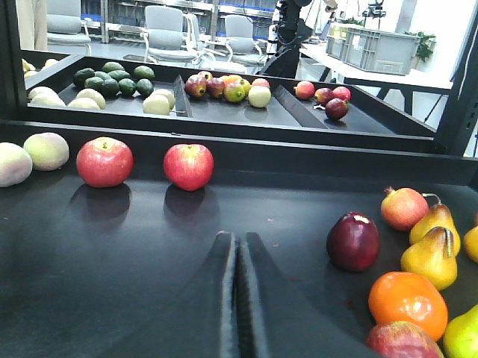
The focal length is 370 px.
How broad is the dark red fruit?
~7.5 centimeters
In terms of depth, which comes first from the camera: the red apple or the dark red fruit?
the dark red fruit
